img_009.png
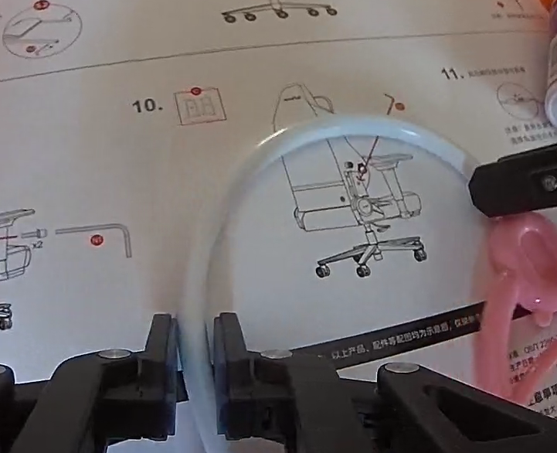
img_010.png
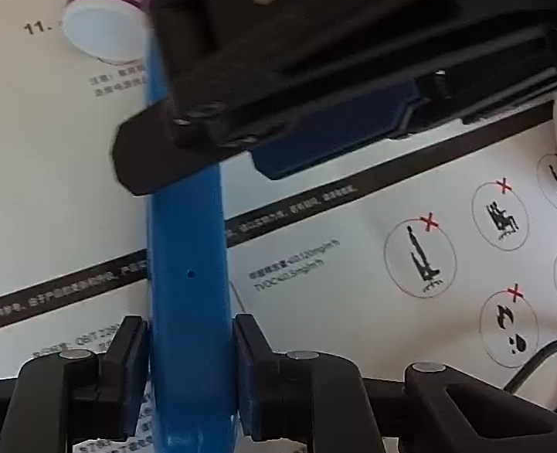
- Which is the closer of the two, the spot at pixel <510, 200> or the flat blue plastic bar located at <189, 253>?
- the flat blue plastic bar located at <189, 253>
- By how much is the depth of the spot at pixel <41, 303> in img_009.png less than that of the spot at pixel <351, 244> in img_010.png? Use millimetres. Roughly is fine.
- 36 millimetres
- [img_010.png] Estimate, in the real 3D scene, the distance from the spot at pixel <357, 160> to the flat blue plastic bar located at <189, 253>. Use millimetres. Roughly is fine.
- ~101 millimetres
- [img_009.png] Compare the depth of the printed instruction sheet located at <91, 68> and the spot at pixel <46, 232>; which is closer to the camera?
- the spot at pixel <46, 232>
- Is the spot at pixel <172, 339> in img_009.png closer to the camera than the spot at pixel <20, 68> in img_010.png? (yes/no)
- yes
